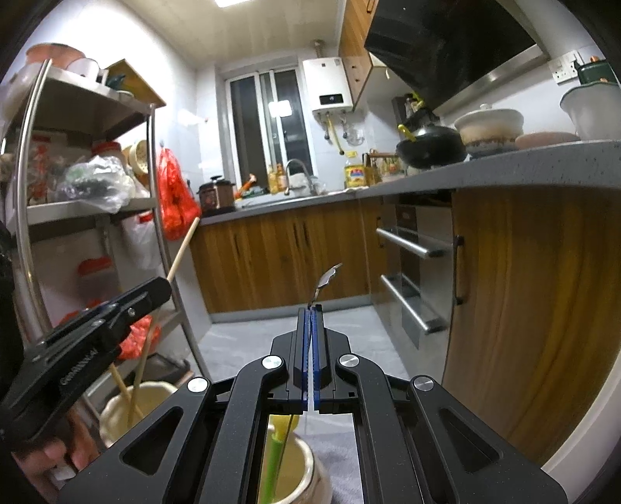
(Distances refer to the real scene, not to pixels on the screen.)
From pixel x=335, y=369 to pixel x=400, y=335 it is 1.016 metres.
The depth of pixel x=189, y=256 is 1.531 metres.
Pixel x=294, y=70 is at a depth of 1.860 metres.
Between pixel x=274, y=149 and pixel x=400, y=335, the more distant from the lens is pixel x=274, y=149.
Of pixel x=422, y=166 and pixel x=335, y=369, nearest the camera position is pixel x=335, y=369.
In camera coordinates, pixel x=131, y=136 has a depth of 0.920 metres.
